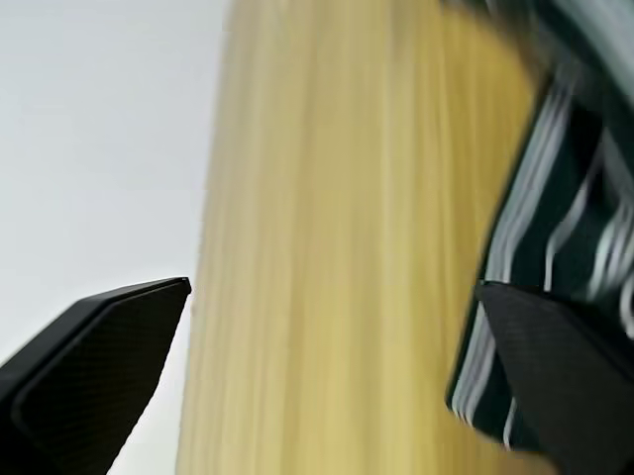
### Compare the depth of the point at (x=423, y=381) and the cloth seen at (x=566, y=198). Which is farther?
point at (x=423, y=381)

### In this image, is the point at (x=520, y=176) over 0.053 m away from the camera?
Yes.

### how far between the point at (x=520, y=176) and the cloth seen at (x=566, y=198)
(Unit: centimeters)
2.1

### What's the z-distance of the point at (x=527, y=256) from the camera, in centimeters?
12.7

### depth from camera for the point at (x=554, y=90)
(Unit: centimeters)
12.5

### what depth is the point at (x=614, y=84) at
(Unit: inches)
4.2

